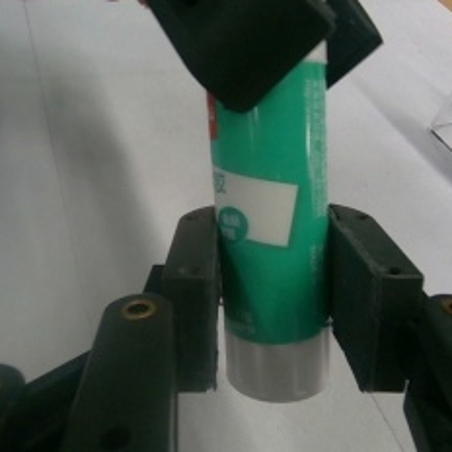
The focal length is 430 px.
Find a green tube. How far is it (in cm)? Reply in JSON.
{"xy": [267, 141], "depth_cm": 8.0}
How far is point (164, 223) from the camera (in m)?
0.193
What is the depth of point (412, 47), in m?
0.356
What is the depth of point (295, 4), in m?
0.071
